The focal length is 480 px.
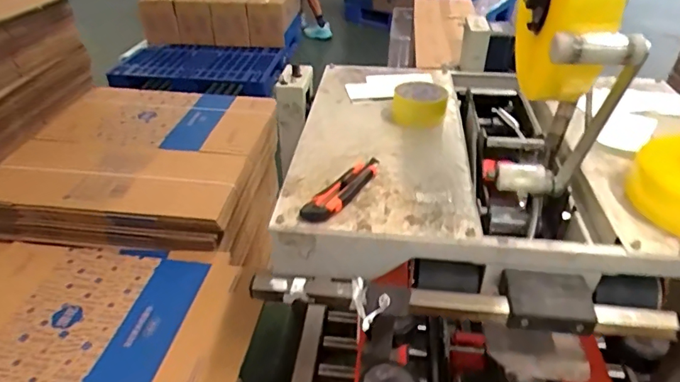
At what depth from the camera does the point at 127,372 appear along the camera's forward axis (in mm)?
755

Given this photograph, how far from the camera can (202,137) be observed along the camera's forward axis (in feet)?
4.438

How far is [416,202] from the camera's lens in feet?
2.118

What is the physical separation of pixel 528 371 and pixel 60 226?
843 mm

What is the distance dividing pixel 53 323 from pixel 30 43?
23.39 inches

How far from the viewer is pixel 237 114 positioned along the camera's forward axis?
4.451ft

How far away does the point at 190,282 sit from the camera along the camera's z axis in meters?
0.917

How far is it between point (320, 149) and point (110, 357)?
472 millimetres

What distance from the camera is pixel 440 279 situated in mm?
627

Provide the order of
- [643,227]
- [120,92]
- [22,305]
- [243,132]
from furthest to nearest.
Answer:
[243,132]
[120,92]
[22,305]
[643,227]

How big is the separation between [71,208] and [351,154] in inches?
21.68

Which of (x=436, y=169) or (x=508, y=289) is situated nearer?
(x=508, y=289)

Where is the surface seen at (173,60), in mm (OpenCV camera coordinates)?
(-934, -734, 2681)

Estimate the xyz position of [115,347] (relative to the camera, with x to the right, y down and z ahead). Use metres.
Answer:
(-0.364, 0.255, 0.779)

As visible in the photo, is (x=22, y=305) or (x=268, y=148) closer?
(x=22, y=305)

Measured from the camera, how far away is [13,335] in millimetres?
765

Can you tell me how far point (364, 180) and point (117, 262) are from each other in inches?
21.18

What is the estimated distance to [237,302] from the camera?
0.884m

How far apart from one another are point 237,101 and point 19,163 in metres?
0.622

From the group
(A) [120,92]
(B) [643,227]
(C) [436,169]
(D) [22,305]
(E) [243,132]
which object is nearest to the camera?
(B) [643,227]

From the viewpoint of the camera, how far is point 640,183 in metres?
0.648

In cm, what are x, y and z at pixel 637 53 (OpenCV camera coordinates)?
(28.7, -13.3, 46.2)

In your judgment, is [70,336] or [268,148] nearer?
[70,336]
